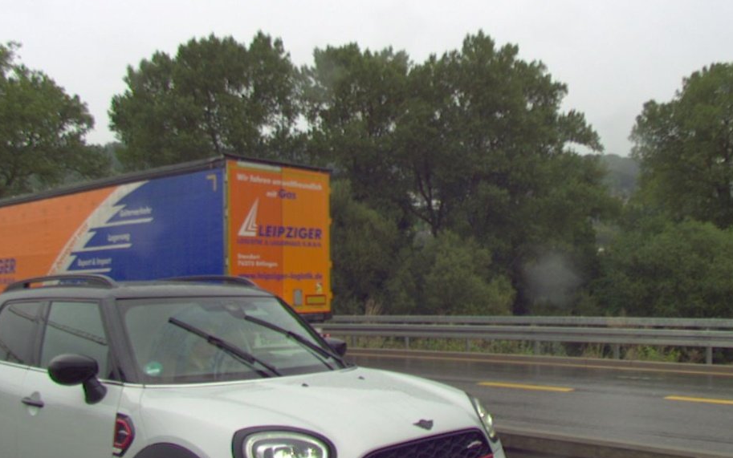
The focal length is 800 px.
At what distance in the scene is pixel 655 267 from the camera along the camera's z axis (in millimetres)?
70854

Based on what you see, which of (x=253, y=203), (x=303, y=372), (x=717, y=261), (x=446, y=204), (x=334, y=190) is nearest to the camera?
(x=303, y=372)

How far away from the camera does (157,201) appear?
15.6 m

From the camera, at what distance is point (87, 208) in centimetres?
1744

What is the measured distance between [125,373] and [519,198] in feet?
225

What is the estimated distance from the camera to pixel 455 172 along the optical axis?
7173 centimetres

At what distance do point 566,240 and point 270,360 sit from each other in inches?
2750

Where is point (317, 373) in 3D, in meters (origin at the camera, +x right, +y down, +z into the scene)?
(-0.30, 0.86, 4.90)

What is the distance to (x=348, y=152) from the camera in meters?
70.9

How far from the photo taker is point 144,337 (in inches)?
227

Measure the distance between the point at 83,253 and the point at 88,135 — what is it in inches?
2506

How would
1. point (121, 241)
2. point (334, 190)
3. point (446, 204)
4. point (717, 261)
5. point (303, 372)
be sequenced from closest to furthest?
point (303, 372) < point (334, 190) < point (121, 241) < point (717, 261) < point (446, 204)

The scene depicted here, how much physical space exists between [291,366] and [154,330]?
4.91 ft

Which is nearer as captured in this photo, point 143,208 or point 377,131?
point 143,208

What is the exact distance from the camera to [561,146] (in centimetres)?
7764

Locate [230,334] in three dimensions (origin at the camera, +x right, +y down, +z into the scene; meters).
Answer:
(-0.94, 0.71, 5.55)

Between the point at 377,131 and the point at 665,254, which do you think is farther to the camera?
the point at 377,131

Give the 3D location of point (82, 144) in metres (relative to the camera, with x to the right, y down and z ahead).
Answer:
(-24.38, -6.95, 70.55)

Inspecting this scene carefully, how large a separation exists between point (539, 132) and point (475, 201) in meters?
8.34

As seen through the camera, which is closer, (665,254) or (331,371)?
(331,371)

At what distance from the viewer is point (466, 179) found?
76142mm

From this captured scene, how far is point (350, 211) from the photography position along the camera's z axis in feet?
49.9

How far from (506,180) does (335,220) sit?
6381 cm
